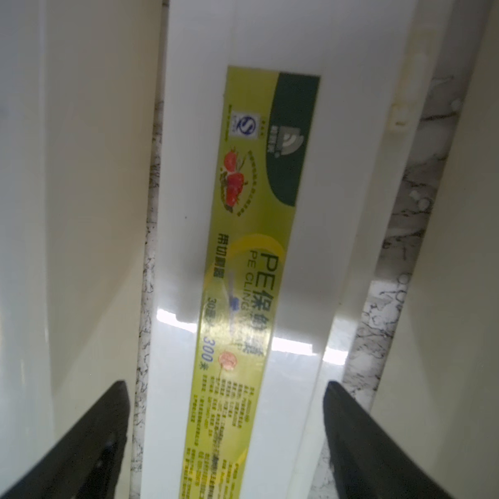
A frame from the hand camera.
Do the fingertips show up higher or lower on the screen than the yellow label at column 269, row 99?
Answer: Lower
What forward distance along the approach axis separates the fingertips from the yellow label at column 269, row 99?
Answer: Around 36 millimetres
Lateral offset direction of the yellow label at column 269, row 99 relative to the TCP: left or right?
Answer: Right
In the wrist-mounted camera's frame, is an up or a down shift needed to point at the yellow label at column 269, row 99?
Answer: Up
